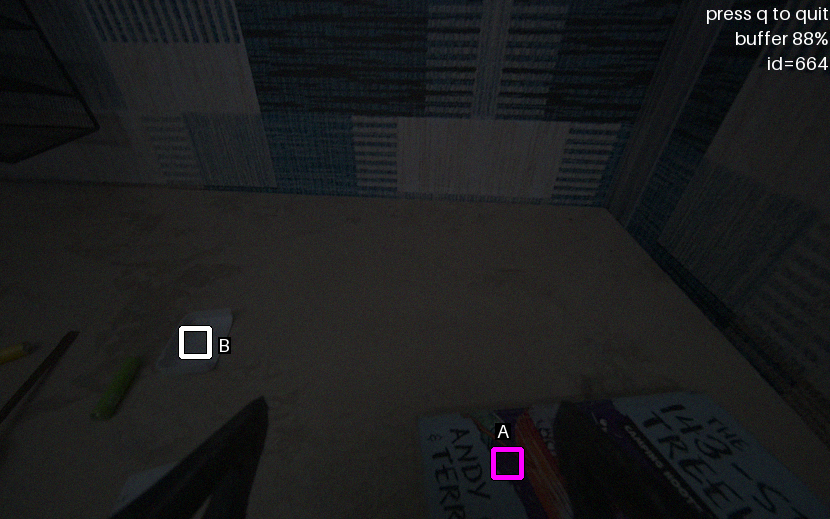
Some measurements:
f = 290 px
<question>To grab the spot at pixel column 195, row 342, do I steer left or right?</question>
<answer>left</answer>
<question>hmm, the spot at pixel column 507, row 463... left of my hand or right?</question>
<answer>right</answer>
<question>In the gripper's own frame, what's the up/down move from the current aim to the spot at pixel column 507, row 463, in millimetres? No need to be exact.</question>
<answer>79 down</answer>
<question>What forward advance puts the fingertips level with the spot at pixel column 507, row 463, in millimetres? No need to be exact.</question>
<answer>33</answer>
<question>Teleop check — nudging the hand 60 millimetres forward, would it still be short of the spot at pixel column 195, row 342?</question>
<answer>yep</answer>
